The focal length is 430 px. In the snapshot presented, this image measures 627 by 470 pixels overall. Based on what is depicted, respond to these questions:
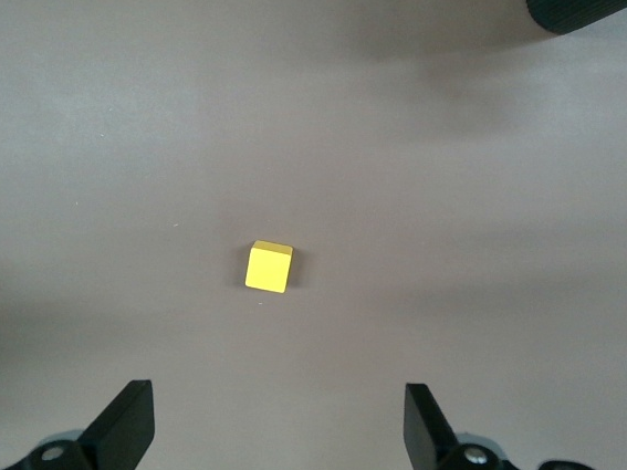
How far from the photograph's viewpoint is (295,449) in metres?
0.626

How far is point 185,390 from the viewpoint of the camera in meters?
0.607

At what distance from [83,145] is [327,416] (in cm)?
49.7

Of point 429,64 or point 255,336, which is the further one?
point 255,336

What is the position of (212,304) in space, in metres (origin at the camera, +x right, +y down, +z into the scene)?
(-0.138, 0.095, 0.583)

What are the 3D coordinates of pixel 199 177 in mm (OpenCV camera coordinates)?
(-147, -74, 551)

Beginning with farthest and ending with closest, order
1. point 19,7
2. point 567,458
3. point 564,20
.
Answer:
point 567,458
point 19,7
point 564,20

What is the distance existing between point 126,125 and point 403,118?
0.349 metres

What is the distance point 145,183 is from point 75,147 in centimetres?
9.8

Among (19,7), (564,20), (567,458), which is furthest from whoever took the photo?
(567,458)

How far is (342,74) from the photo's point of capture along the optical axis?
0.529 m

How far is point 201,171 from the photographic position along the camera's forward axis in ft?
1.805

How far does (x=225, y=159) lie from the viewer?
54.7 centimetres

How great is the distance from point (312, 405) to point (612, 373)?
1.410ft

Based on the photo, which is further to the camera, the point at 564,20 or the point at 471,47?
the point at 471,47

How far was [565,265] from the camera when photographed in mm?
575

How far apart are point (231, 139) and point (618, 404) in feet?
2.165

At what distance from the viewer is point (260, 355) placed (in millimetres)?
598

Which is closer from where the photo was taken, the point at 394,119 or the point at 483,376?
the point at 394,119

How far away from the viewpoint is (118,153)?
545 mm

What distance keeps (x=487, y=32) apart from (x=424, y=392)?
51.8 centimetres

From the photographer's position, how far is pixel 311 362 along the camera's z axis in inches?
23.61

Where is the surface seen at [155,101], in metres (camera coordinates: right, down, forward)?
(-0.198, -0.168, 0.533)
